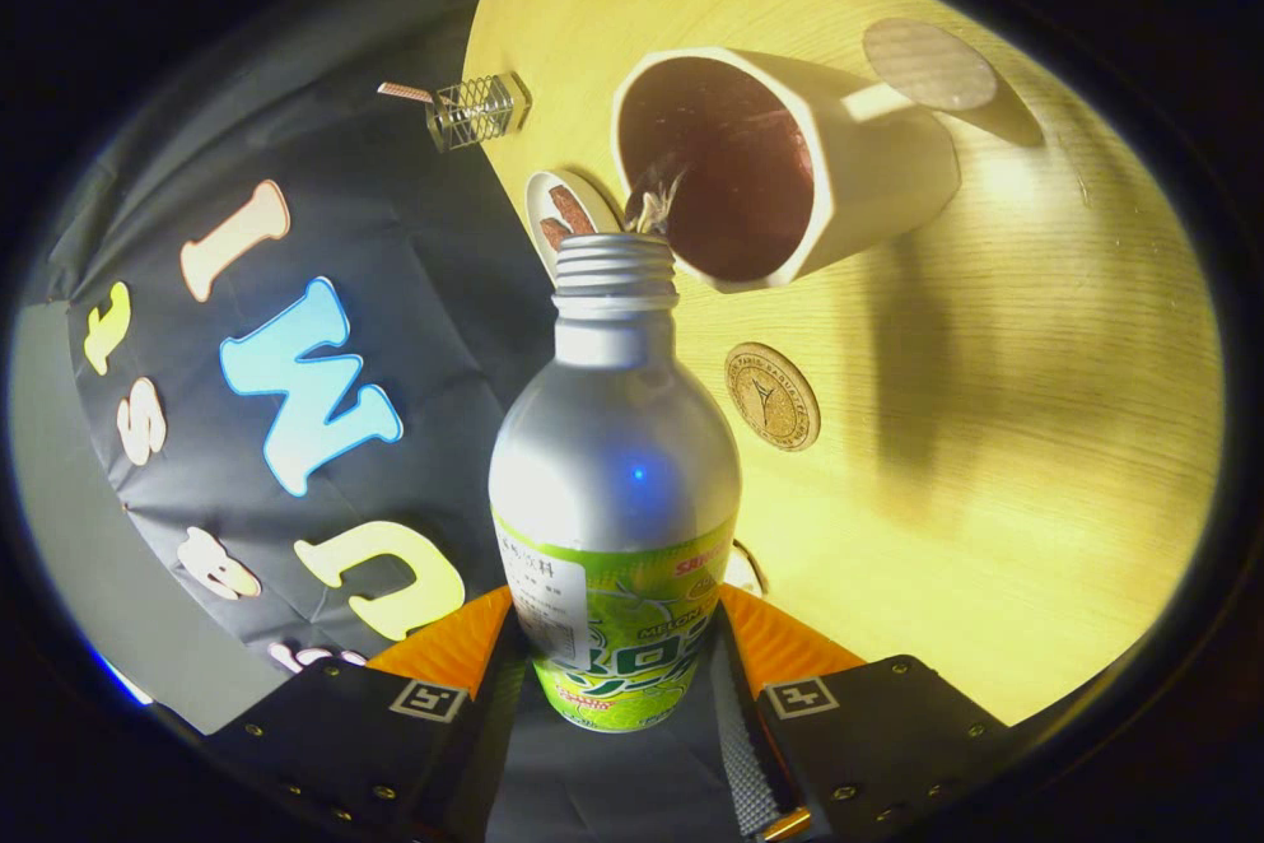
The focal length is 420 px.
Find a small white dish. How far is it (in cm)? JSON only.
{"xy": [551, 178], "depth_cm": 35.8}
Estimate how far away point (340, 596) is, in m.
0.662
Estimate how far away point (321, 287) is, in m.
0.576
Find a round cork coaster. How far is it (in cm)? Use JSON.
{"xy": [773, 395], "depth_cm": 30.4}
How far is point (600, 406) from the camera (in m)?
0.085
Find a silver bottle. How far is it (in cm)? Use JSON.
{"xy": [614, 480], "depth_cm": 8.1}
